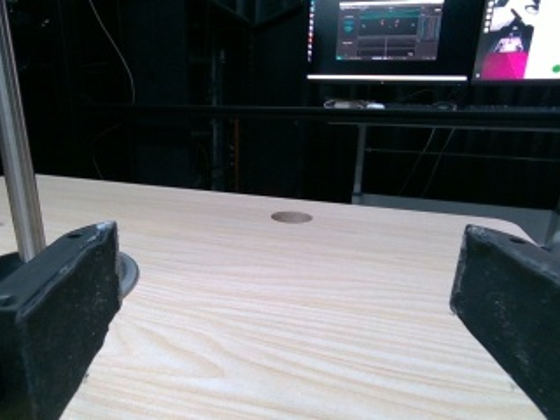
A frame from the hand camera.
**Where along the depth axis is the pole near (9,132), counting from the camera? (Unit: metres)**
0.226 metres

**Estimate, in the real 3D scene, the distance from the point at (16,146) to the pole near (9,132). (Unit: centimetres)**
0.9 centimetres

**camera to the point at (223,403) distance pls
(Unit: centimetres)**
18.2 centimetres

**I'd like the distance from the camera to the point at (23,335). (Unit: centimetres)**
5.4 centimetres

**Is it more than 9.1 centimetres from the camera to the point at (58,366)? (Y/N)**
N

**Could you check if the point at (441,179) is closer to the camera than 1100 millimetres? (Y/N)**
N

